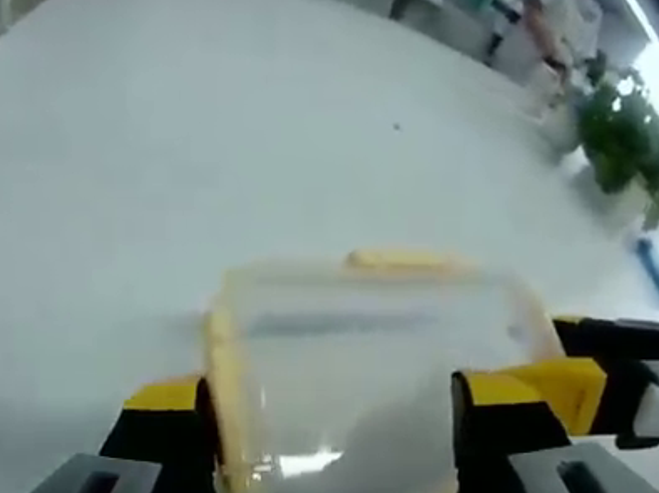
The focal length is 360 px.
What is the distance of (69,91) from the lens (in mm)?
226

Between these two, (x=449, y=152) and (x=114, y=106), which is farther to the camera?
(x=449, y=152)

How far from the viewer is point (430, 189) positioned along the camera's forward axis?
1.121 ft

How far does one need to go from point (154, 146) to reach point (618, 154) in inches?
30.48

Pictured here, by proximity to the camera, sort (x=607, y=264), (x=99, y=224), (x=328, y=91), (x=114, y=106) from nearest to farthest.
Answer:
(x=99, y=224) < (x=114, y=106) < (x=328, y=91) < (x=607, y=264)

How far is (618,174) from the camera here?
53.1 centimetres

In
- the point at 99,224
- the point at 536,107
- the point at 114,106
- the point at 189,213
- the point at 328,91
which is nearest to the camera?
the point at 99,224

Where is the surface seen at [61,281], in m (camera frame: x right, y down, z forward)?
(-0.144, 0.023, 0.151)

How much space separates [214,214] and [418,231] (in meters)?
0.166

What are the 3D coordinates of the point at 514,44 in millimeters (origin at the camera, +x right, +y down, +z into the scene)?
(798, -849, 1187)

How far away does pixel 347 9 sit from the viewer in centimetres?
72.9

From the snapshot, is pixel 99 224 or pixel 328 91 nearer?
pixel 99 224

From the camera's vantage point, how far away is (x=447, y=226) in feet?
1.033

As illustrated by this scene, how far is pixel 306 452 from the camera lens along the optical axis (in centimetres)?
14.1

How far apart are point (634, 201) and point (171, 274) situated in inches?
31.06

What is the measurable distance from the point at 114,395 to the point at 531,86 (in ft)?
3.347

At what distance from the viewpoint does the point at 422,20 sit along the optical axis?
2.722m

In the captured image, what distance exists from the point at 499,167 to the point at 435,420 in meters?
0.397

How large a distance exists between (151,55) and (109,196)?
0.204 meters

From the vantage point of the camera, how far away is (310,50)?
44.8 centimetres

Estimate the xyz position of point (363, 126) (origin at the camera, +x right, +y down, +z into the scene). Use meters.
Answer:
(0.037, -0.129, 0.365)

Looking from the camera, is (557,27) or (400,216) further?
(557,27)

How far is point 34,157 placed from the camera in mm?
179
